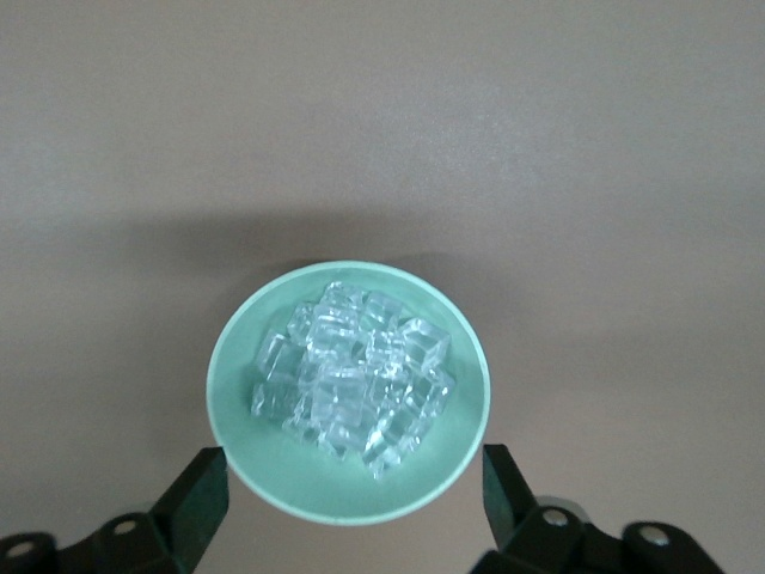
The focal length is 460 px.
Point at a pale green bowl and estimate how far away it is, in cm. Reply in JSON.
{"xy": [319, 489], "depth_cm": 24.6}
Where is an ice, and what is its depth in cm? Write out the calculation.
Location: (426, 341)
Endpoints: (403, 336), (445, 357)
Size in the image = sqrt((445 - 403)^2 + (357 - 336)^2) = 47 px
Real size ≈ 2.4 cm
Distance = focal length * real size / size in the image = 460 * 2.4 / 47 = 23.5 cm
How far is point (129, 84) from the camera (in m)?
0.237
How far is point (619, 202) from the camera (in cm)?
25.7
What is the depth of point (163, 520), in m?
0.113
